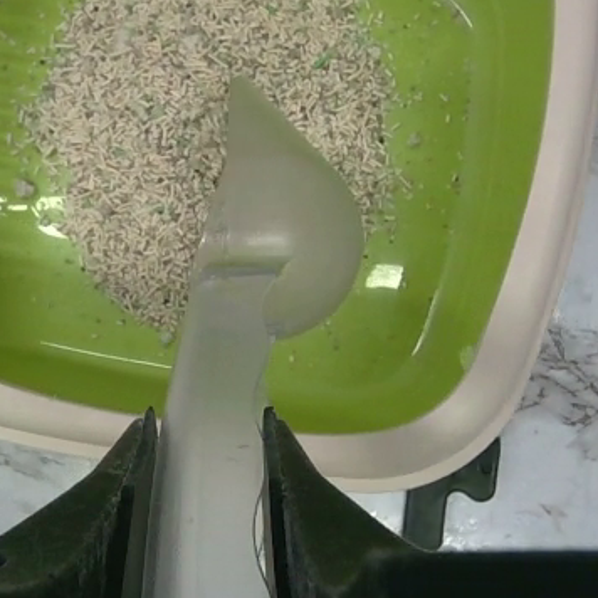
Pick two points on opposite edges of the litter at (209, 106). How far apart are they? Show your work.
Actual size ≈ 18.7 cm
Opposite edges: (62, 199), (361, 12)
Apparent size = √((361 − 62)² + (199 − 12)²) = 353 px
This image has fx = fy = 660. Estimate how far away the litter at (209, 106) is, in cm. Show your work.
Distance from the camera = focal length × actual size ÷ apparent size = 660 × 18.7 ÷ 353 = 35.0 cm
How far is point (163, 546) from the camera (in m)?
0.12
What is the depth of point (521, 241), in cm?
20.5
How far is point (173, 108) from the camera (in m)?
0.35
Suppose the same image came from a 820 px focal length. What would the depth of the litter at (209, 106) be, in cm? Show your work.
Distance from the camera = focal length × actual size ÷ apparent size = 820 × 18.7 ÷ 353 = 43.4 cm
